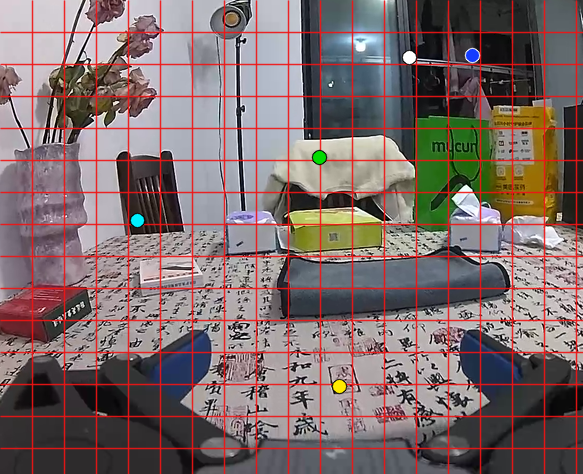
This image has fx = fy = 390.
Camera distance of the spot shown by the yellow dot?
31 centimeters

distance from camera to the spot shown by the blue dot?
315 centimeters

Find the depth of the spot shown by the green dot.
171 centimeters

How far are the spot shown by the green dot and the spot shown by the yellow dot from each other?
148 centimeters

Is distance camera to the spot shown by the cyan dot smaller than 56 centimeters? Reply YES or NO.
NO

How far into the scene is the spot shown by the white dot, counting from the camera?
223 centimeters

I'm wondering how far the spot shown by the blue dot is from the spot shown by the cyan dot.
340 centimeters

